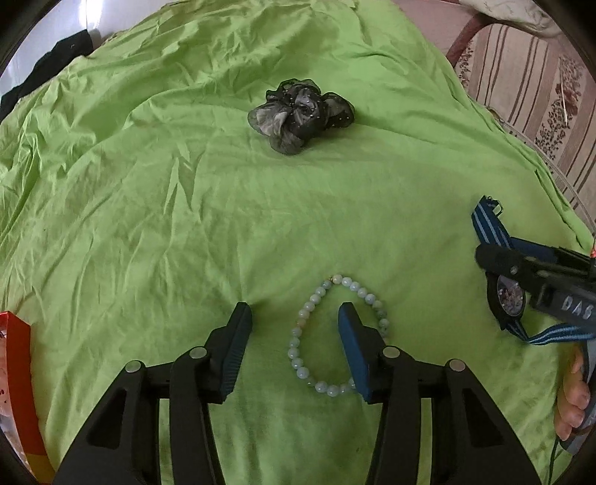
Pixel (x=368, y=345) lies at roughly 0.078 m from the camera.
The scene depth at pixel (x=119, y=327) is 0.095 m.
In the real scene, the dark scrunchie @ (x=298, y=116) and pixel (x=235, y=250) are separated by 0.134 m, point to point.
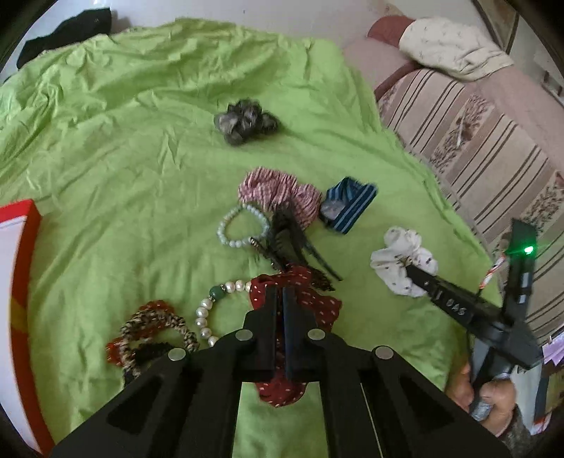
The dark scrunchie @ (x=243, y=122) lies at roughly 0.293 m from the camera.
The scene depth at the green bedsheet @ (x=123, y=159) is 0.216 m.
In the real scene, the green bedsheet @ (x=123, y=159) and pixel (x=435, y=127) are separated by 0.626 m, point to point.
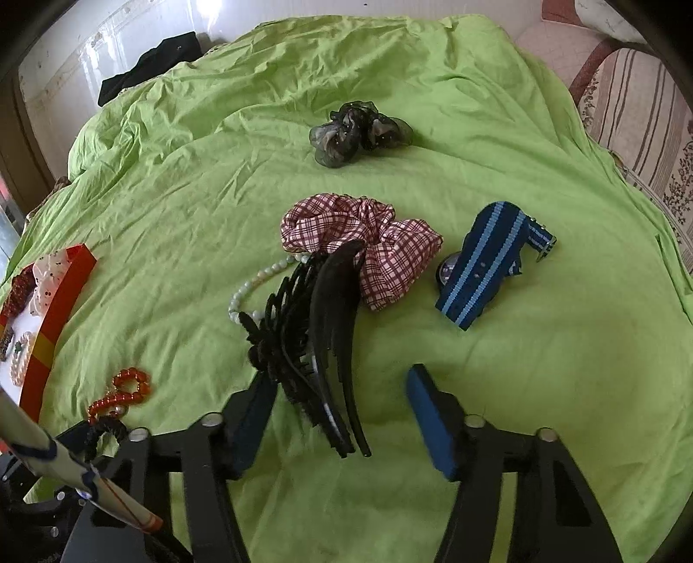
The grey scrunchie @ (x=355, y=132) lies at roughly 0.220 m from the camera.
The scene depth at pixel (x=531, y=129) is 0.201 m.
In the real scene, pixel (x=465, y=114) and the grey scrunchie @ (x=355, y=132) are separated by 0.132 m, point to point.
